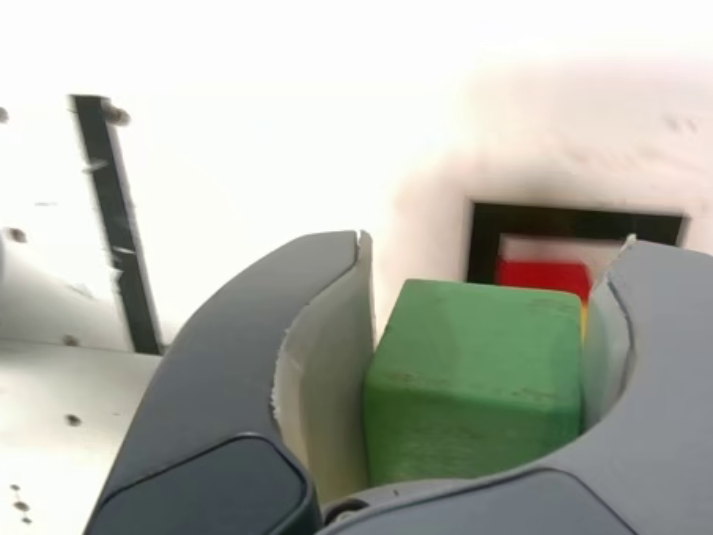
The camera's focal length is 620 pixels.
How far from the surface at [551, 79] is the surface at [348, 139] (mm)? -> 91
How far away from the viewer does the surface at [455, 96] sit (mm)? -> 266
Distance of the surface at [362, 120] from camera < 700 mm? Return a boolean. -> true
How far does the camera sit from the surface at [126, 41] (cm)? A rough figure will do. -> 28
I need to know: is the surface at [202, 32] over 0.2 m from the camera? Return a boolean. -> true
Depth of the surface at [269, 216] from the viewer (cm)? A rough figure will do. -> 31
